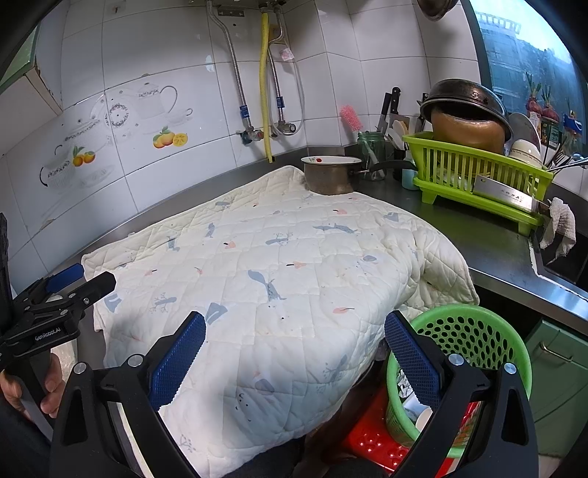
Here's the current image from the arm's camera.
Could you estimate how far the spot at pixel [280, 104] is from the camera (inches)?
24.7
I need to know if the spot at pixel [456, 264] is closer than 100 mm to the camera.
nope
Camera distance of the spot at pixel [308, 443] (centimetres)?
56.4
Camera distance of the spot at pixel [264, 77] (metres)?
0.533
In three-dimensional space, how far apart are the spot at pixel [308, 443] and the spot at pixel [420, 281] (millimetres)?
652
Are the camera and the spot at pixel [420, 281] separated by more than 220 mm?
yep
